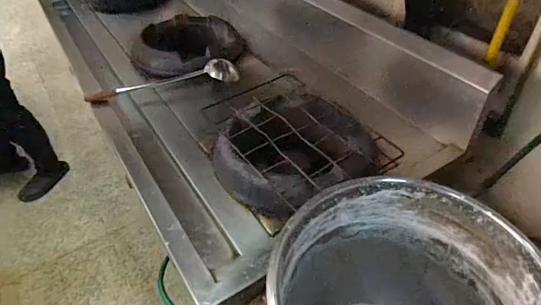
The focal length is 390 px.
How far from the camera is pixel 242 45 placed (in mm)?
1457

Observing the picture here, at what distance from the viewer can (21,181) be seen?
77.22 inches

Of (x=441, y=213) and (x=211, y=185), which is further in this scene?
(x=211, y=185)

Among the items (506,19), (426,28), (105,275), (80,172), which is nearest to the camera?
(506,19)

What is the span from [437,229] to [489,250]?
83 millimetres

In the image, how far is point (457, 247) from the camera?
64.0 centimetres

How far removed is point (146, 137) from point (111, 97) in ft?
0.83

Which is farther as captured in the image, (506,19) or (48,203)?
(48,203)

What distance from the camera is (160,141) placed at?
1153 mm

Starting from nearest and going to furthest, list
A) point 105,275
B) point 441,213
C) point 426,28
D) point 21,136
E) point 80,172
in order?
1. point 441,213
2. point 426,28
3. point 105,275
4. point 21,136
5. point 80,172

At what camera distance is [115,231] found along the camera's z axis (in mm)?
1851

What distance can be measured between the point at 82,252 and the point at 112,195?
1.040 ft

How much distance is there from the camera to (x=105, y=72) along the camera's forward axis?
1.48m

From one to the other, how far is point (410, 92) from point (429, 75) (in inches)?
3.61

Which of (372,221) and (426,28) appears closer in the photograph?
(372,221)

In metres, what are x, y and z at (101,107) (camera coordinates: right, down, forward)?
(-0.578, -0.155, 1.322)

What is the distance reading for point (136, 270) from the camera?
5.564 ft

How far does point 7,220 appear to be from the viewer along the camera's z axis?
6.114 ft

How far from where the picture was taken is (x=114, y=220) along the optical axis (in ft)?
6.20

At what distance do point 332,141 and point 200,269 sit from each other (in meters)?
0.44

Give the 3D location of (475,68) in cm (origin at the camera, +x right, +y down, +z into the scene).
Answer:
(49.6, -20.2, 92.8)

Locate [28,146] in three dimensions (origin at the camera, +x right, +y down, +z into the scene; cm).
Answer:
(-120.1, -3.0, 192.0)

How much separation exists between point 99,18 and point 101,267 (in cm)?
115.8
